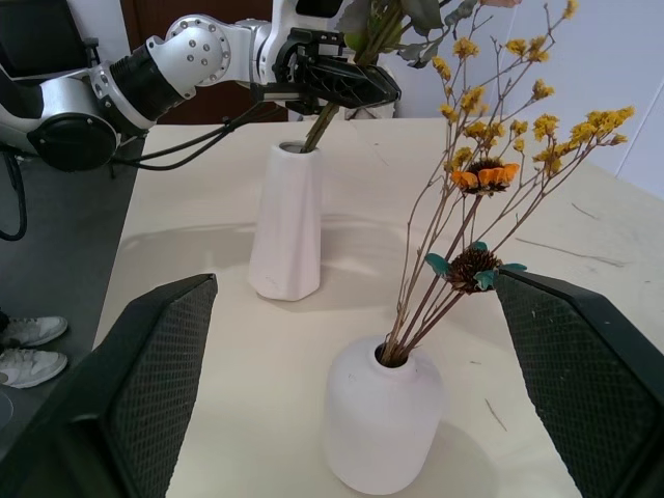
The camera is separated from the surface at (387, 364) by 235 millimeters.
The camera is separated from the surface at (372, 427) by 231 millimeters.
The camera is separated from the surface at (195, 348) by 89 millimeters.
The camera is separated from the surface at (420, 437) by 229 millimeters.
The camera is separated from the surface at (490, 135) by 210 millimeters.
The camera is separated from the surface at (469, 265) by 207 millimeters.
